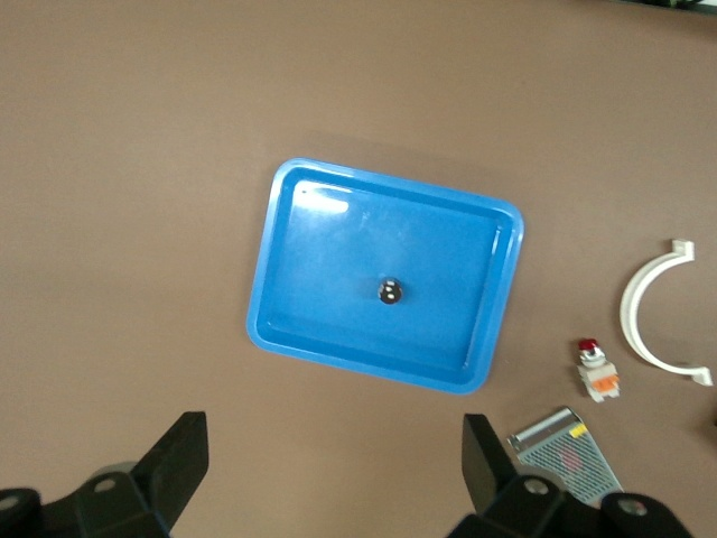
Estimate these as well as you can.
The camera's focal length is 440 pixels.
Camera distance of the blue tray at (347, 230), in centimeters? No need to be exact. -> Depth: 60cm.
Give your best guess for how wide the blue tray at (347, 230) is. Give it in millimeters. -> Just about 335mm.
